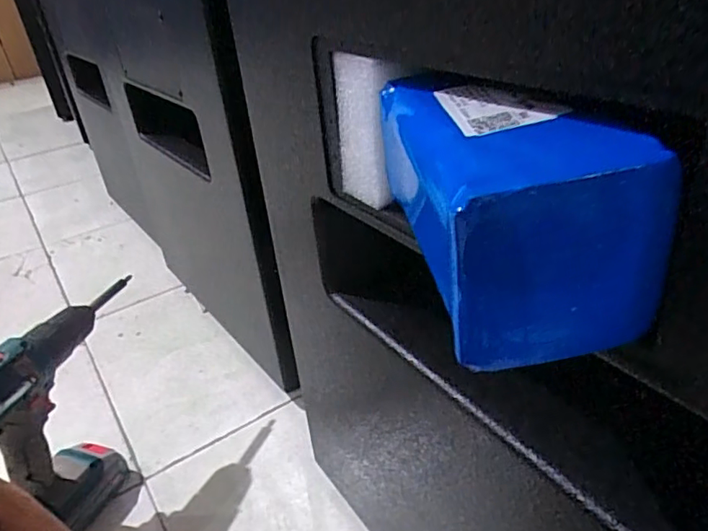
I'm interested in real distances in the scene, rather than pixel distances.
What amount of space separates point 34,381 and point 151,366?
0.942ft

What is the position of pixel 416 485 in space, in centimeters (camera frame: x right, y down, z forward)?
(4.7, 16.4, 41.1)

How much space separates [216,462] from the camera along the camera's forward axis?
2.155 ft

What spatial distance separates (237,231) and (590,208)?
49.0cm

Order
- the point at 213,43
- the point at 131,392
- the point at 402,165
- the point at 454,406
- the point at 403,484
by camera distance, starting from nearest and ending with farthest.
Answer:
the point at 402,165 → the point at 454,406 → the point at 403,484 → the point at 213,43 → the point at 131,392

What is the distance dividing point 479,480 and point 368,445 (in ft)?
0.485

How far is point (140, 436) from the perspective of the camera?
0.701 metres

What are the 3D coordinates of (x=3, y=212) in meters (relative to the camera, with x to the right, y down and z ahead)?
(-0.841, -0.127, 1.316)

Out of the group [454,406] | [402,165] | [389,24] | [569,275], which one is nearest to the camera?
[569,275]

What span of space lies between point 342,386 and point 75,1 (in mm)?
747

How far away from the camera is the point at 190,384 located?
0.771 metres

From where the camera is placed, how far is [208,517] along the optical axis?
59.8 cm

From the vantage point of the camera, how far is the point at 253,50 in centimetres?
40.5

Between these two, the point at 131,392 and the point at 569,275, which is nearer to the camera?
the point at 569,275

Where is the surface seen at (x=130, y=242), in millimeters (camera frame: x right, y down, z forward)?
(-459, -47, 1126)

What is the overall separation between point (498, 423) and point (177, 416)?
0.546 metres

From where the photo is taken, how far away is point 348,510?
1.923ft

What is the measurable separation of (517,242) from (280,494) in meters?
0.530

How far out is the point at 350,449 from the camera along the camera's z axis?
498mm

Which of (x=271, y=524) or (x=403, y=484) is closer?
(x=403, y=484)

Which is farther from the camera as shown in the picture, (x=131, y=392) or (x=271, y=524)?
(x=131, y=392)

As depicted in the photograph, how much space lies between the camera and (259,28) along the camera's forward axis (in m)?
0.374

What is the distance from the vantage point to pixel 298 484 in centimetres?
62.1
